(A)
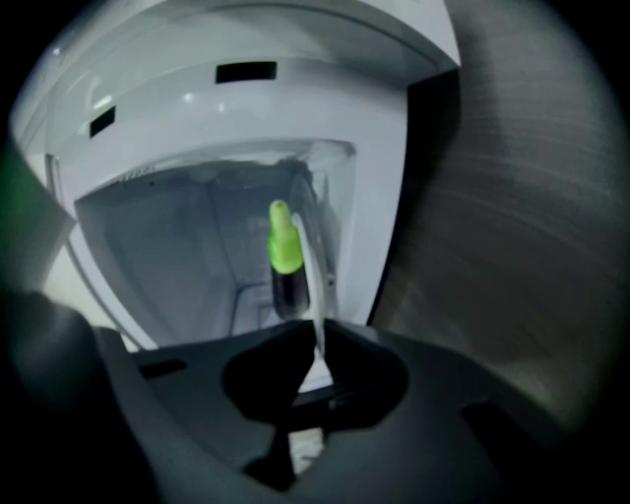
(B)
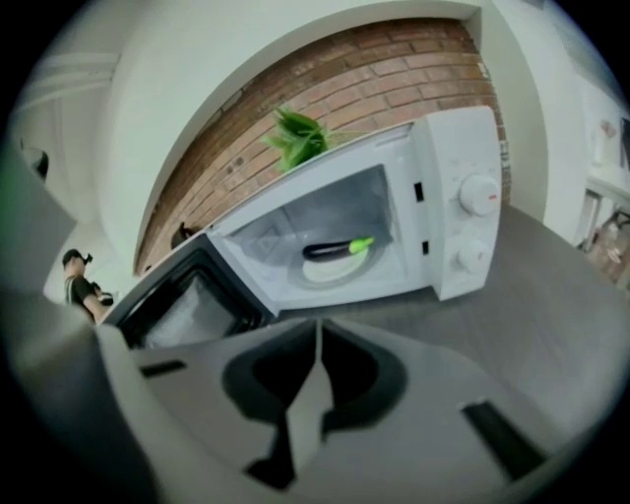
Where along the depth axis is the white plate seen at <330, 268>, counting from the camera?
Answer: 326 millimeters.
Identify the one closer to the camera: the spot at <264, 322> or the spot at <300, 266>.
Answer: The spot at <264, 322>.
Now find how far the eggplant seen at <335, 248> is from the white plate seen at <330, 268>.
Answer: 45 millimeters.
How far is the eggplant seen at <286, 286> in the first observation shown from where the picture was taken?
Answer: 125 millimeters.
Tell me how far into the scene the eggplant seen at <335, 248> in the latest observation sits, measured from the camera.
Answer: 323 millimeters.
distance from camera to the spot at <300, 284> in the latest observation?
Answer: 321 millimeters.
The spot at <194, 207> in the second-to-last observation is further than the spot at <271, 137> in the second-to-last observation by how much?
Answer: 154 millimeters.
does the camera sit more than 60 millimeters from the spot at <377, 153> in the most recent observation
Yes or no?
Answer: Yes.
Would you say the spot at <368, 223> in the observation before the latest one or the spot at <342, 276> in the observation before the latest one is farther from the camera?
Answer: The spot at <342, 276> in the observation before the latest one.
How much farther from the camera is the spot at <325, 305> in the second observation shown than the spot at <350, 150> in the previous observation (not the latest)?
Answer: 238 millimeters.
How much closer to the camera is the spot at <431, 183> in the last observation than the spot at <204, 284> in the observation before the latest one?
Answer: 102 millimeters.
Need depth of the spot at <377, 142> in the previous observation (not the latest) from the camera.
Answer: 63 millimeters.
